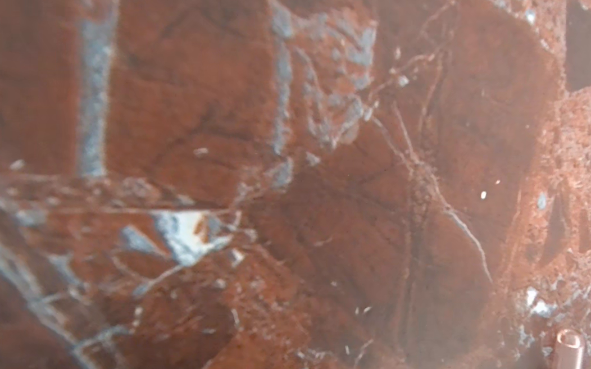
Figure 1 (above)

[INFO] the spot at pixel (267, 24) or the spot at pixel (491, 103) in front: spot at pixel (267, 24)
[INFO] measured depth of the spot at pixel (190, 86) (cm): 7.3
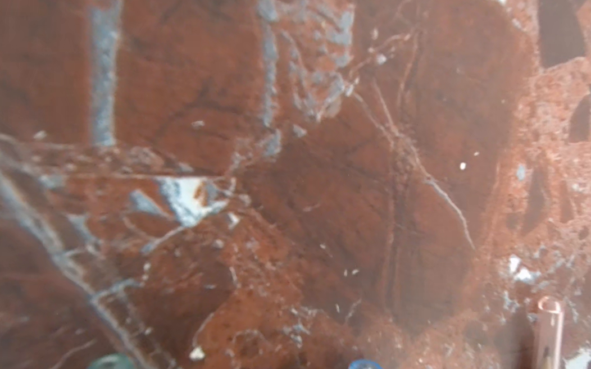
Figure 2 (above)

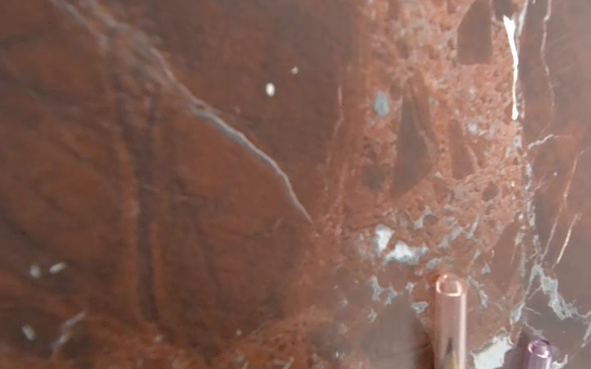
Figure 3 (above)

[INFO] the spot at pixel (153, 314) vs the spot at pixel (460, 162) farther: spot at pixel (460, 162)
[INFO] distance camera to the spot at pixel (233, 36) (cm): 7.5
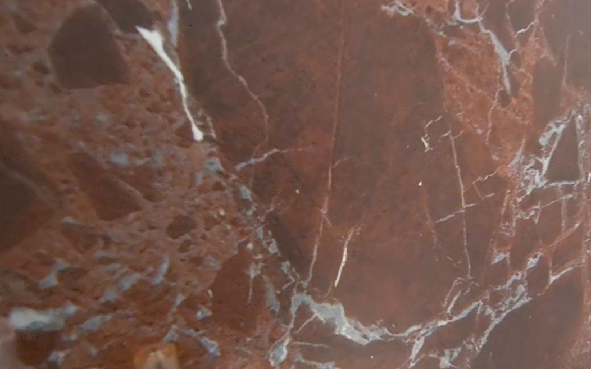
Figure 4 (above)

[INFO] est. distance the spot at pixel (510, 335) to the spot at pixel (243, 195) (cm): 17.0
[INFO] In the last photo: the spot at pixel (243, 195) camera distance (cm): 11.6
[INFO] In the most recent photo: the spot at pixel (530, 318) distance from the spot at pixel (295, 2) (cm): 20.0
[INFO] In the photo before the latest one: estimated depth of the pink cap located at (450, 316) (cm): 10.2
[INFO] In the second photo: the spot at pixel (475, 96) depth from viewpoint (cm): 11.1
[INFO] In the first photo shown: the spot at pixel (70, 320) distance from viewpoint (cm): 6.8
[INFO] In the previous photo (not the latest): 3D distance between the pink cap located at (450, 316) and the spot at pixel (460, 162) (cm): 4.2
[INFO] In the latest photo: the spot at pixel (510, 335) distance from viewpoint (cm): 18.7
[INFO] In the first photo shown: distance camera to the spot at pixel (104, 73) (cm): 6.9
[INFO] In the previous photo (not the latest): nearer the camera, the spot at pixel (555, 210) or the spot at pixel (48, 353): spot at pixel (48, 353)
